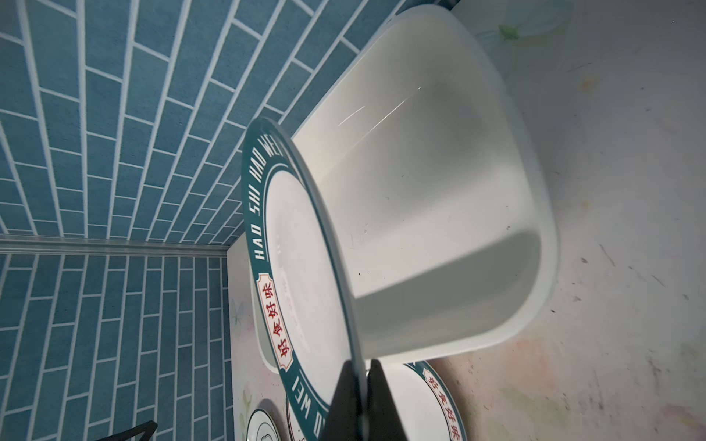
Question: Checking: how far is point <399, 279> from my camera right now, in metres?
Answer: Looks like 0.337 metres.

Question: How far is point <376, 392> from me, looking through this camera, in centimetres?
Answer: 7.5 centimetres from the camera.

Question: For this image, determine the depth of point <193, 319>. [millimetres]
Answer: Around 767 millimetres.

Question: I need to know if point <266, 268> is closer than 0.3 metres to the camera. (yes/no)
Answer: yes

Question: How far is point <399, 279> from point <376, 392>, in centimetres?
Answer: It comes to 26.8 centimetres.

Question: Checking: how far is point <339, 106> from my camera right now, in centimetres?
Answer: 37.1 centimetres from the camera.

